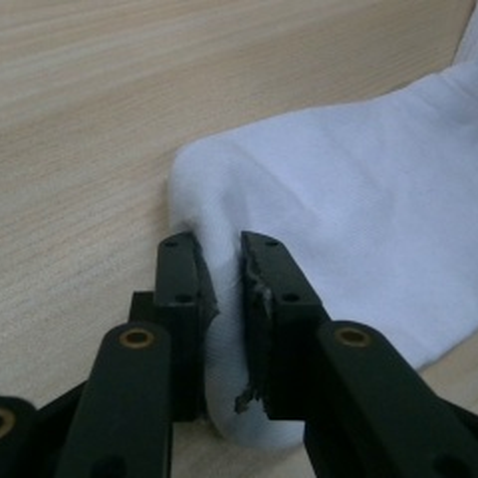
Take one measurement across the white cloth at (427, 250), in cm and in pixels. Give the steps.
Physical size ≈ 8.7 cm
Opposite edges: (355, 103), (469, 334)
Size in the image = √((469 − 355)² + (334 − 103)²) = 258 px
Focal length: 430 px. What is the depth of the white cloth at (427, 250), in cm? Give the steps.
Distance = focal length × physical size ÷ size in the image = 430 × 8.7 ÷ 258 = 14.5 cm
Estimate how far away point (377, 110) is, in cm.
16.1
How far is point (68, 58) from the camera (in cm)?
13.7
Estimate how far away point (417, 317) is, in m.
0.12
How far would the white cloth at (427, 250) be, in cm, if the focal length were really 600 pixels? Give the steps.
Distance = focal length × physical size ÷ size in the image = 600 × 8.7 ÷ 258 = 20.2 cm
